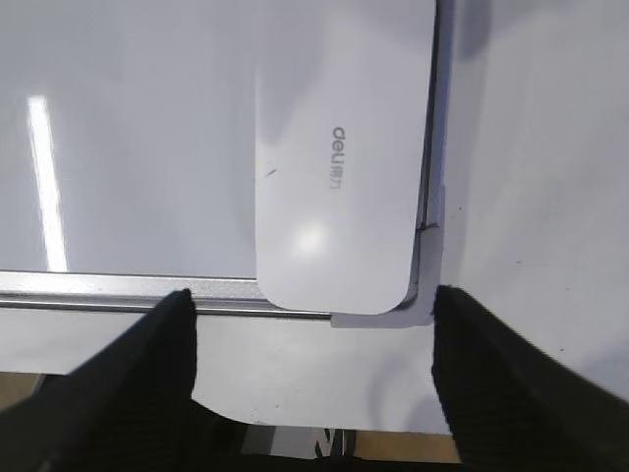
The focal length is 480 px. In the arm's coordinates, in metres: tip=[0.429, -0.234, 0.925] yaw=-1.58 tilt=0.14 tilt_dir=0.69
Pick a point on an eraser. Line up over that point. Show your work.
Eraser: at (339, 167)
Where the gripper would land: (324, 229)
Offset right in the picture ≈ 0.006 m
Offset up in the picture ≈ 0.024 m
Picture right, in the arm's axes = (cos(yaw), sin(yaw)) = (cos(-1.58), sin(-1.58)) = (-0.009, -1.000)
Picture up, in the arm's axes = (-sin(yaw), cos(yaw)) = (1.000, -0.009)
Move = offset right × picture right + offset up × picture up = 0.006 × (-0.009, -1.000) + 0.024 × (1.000, -0.009) = (0.024, -0.006) m
New position = tip + move = (0.429, -0.234) + (0.024, -0.006) = (0.453, -0.240) m
Length of the move = √(0.024² + (-0.006)²) = 0.025 m
Lined up already (within 0.02 m)? 0.025 ≥ 0.02, so no
